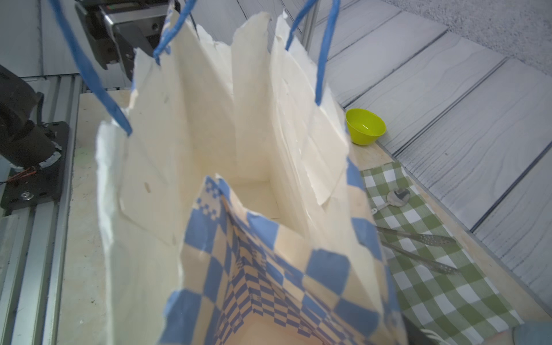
How deep is the green checked cloth located at column 457, row 306 relative to the fingertips, in the gripper's pointing direction, in m? A rough figure will do. Answer in a sentence.
Along the tool axis, the green checked cloth located at column 457, row 306 sits beyond the tool tip by 0.13 m.
What's the sideways correction so the jaws line up with the green checked cloth located at column 457, row 306, in m? A rough figure will do. Answer in a sentence.
The side-to-side move that centers the gripper on the green checked cloth located at column 457, row 306 is 0.28 m right.
Along the gripper frame's vertical axis, how far is the green checked cloth located at column 457, row 306 from where the gripper points, in m? A rough figure will do. Answer in a sentence.
The up/down offset of the green checked cloth located at column 457, row 306 from the tool axis, in the gripper's frame, is 0.20 m down.
